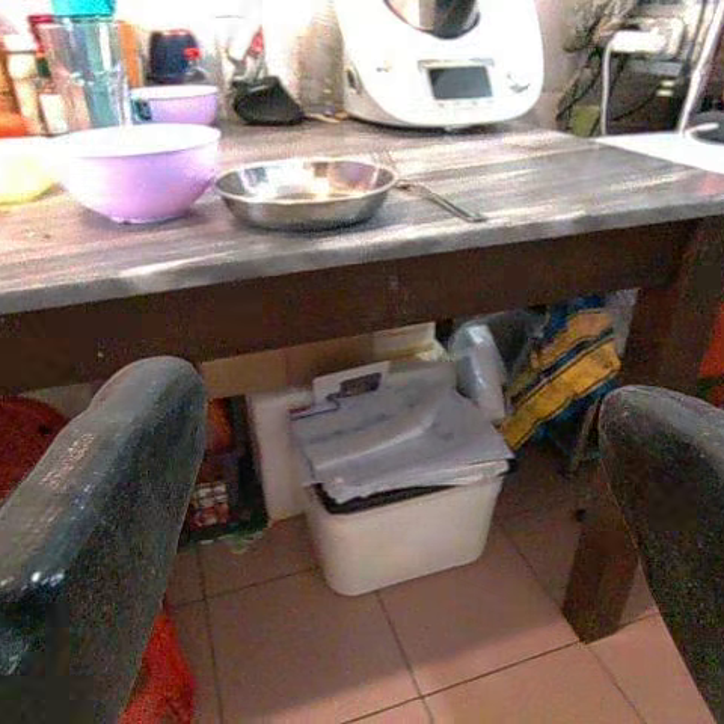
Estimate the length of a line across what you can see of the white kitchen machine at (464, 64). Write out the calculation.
Real span ≈ 28.6 cm
Endpoints: (344, 64), (542, 64)
Span in the image = 542 - 344 = 198 px
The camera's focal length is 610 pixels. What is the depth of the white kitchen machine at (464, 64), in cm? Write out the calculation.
Distance from the camera = focal length * real span / span in the image = 610 * 28.6 / 198 = 88.1 cm
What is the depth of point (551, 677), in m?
0.902
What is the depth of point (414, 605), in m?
1.014
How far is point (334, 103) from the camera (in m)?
1.014
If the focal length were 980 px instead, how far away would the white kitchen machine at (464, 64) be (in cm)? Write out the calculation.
Distance from the camera = focal length * real span / span in the image = 980 * 28.6 / 198 = 141.6 cm
